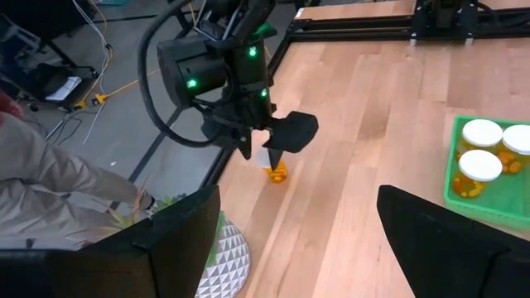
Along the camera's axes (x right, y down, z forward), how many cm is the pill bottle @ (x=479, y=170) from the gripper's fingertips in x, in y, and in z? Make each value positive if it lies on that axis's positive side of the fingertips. (26.8, 0.6, 23.9)
